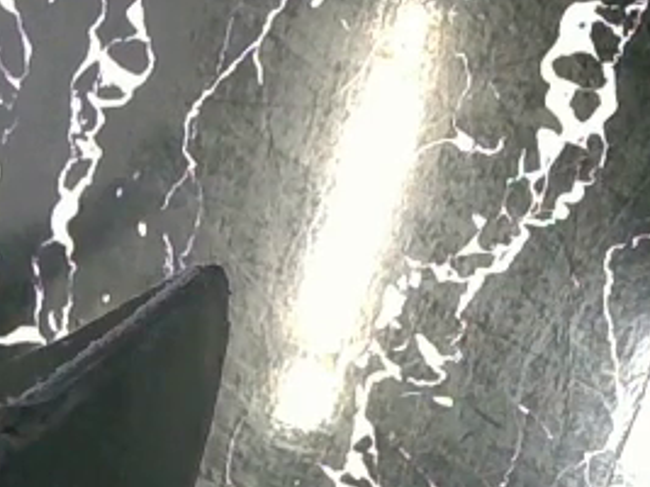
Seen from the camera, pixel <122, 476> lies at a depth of 12 cm.
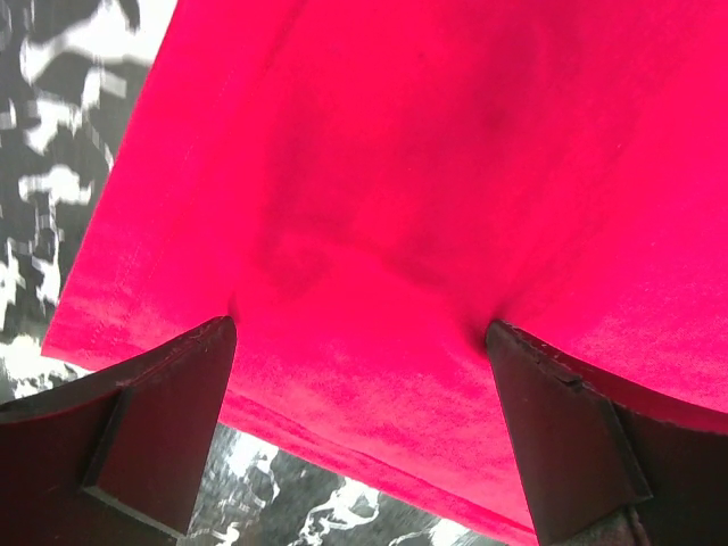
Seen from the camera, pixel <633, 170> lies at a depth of 12 cm.
